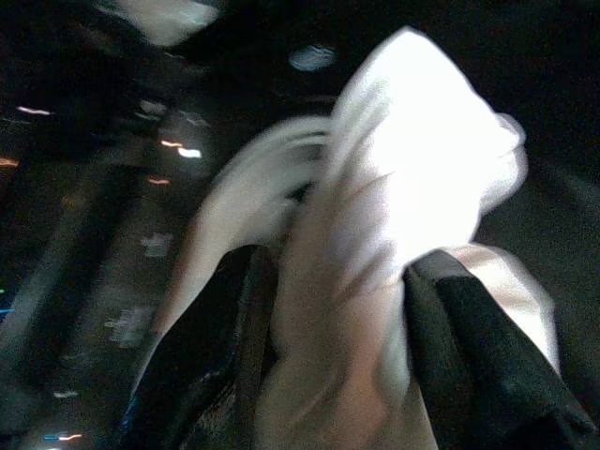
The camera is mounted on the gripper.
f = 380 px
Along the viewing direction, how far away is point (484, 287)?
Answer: 2.9 inches or so.
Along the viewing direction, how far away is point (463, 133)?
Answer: 4.7 inches or so.
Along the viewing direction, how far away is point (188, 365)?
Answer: 2.4 inches or so.
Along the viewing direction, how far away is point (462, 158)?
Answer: 4.5 inches or so.
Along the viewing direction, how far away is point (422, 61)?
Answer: 4.9 inches or so.
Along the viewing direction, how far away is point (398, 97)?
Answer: 4.5 inches or so.
